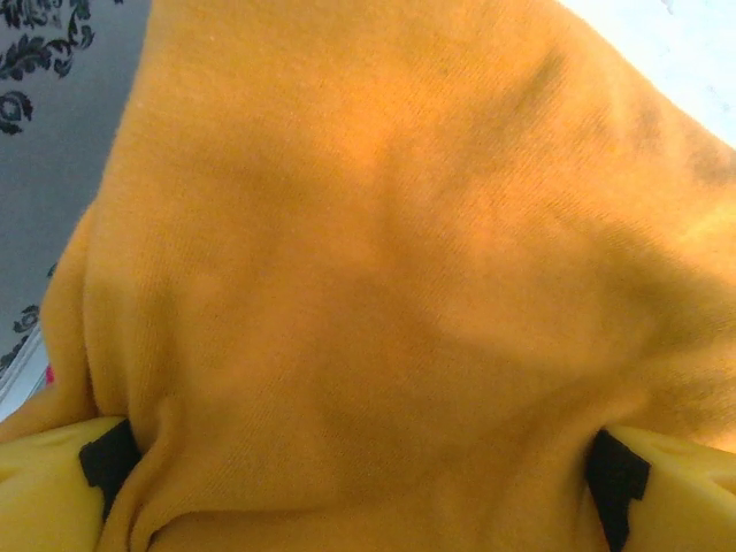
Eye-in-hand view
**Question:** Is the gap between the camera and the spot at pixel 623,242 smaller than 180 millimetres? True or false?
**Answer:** true

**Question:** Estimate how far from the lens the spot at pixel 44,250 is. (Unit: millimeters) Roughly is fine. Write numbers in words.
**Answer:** one hundred seventy-five millimetres

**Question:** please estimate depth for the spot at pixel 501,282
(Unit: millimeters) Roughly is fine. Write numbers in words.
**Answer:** ninety millimetres

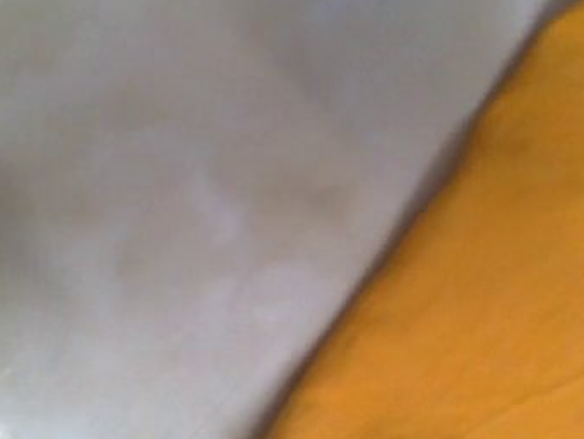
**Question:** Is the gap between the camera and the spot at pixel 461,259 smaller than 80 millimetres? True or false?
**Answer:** false

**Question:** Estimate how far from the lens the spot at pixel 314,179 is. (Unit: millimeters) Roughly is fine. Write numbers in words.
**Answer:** one hundred thirty-four millimetres

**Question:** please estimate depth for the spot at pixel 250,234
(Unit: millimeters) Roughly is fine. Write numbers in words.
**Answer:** one hundred thirty-one millimetres

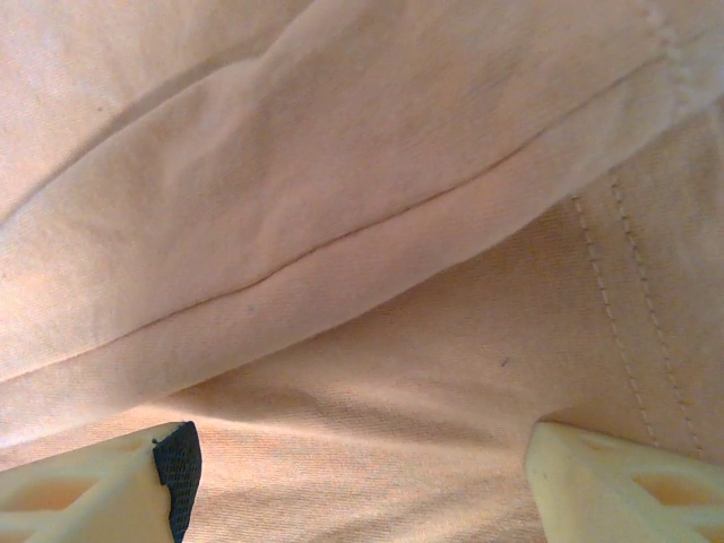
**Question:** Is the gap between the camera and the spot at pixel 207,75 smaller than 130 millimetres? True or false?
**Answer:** true

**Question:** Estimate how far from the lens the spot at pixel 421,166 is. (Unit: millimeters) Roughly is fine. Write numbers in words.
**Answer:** eighty-one millimetres

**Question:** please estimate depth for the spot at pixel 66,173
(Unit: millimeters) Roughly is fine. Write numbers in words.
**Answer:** ninety-nine millimetres

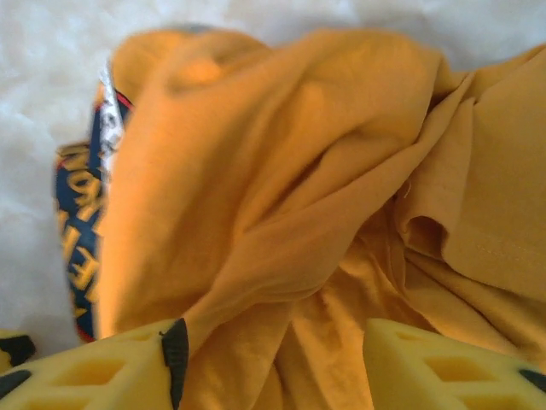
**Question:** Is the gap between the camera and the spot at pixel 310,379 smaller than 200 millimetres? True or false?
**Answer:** true

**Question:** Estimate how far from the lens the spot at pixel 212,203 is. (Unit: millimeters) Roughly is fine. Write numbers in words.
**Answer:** one hundred nineteen millimetres

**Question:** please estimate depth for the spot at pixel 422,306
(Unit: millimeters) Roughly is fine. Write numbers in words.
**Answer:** one hundred forty-seven millimetres

